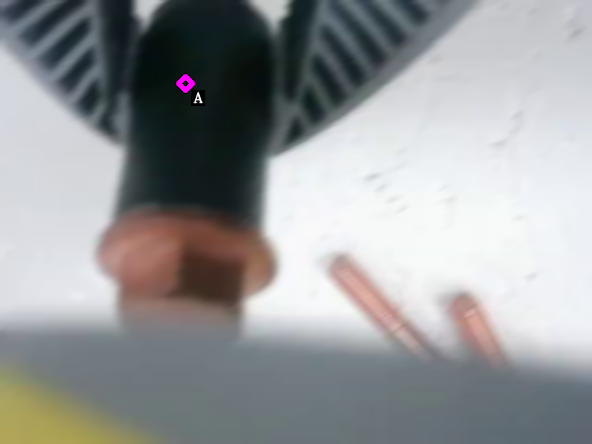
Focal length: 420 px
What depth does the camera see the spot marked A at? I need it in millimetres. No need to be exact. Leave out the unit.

108

